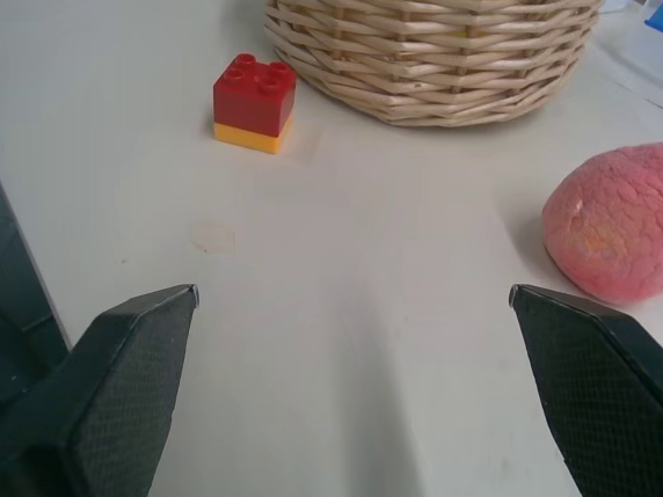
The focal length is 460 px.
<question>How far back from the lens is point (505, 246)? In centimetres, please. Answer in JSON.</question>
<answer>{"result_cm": 20.5}</answer>
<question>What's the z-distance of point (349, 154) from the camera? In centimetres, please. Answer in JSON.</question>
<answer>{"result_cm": 23.4}</answer>
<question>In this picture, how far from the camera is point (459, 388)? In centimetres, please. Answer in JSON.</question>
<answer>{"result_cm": 15.7}</answer>
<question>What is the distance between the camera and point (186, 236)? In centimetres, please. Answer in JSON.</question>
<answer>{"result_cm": 18.8}</answer>
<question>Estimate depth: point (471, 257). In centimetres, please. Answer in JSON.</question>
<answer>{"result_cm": 19.9}</answer>
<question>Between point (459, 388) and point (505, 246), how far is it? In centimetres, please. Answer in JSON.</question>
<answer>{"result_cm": 7.7}</answer>
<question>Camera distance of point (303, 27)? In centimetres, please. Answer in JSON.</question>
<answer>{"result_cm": 24.9}</answer>
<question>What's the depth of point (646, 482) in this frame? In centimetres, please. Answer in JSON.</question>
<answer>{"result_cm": 6.1}</answer>
